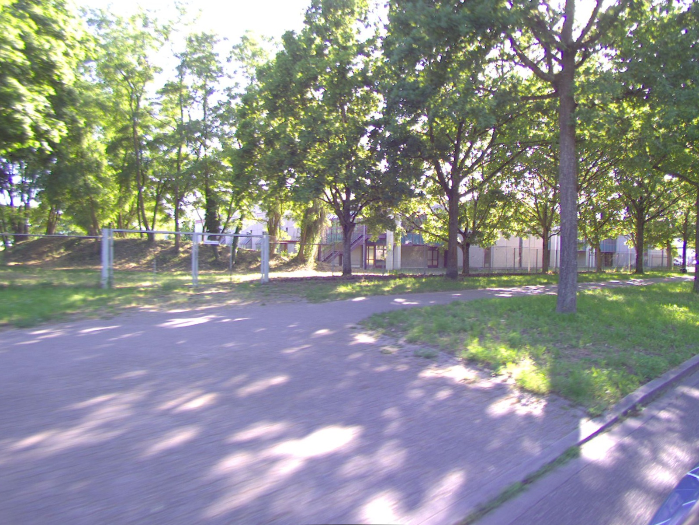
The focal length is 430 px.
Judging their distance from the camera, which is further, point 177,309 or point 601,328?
point 177,309

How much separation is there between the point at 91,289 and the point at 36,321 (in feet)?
13.8

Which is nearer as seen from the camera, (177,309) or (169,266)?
(177,309)

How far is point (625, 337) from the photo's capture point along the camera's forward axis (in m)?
7.22

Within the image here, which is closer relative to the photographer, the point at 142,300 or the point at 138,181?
the point at 142,300

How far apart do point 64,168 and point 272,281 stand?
1778 centimetres

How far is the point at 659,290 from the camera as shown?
16383 mm

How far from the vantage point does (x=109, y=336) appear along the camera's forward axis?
22.3 ft

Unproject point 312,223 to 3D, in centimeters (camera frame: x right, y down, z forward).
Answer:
(-300, -304, 3487)

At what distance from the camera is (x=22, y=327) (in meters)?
7.36

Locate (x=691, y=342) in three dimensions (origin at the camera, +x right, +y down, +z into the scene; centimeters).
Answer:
(563, 127, 711)

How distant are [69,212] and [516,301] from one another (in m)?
28.6

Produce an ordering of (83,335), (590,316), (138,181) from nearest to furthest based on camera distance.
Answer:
(83,335) < (590,316) < (138,181)

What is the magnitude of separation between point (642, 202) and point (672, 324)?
31.5m

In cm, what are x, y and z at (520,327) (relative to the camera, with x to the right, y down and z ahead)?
(302, 111, 761)

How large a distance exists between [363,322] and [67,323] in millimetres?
5280

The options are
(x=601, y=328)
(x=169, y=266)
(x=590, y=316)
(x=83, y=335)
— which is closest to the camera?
(x=83, y=335)

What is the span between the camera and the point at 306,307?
10.3 meters

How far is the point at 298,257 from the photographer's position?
35.5 metres

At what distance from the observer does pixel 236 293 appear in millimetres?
12545

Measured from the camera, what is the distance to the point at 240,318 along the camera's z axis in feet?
28.1

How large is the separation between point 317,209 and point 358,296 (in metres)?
23.8

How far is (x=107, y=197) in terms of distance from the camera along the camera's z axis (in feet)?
111
